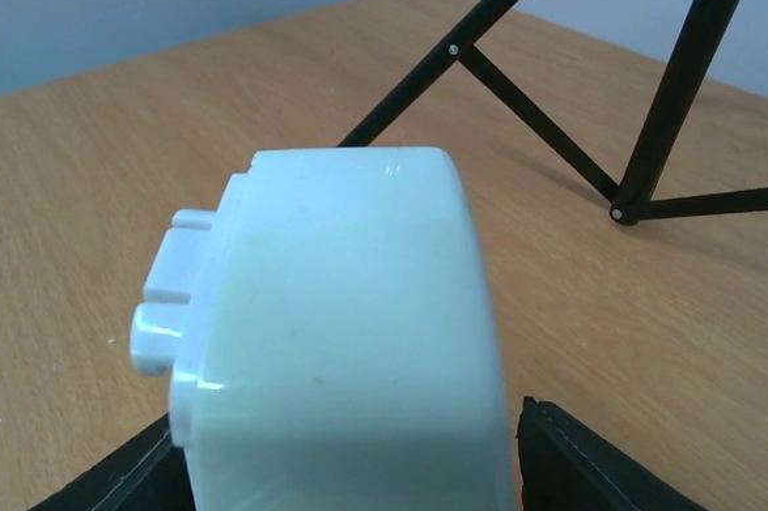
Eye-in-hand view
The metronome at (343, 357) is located 4 cm from the end effector's fingertips.
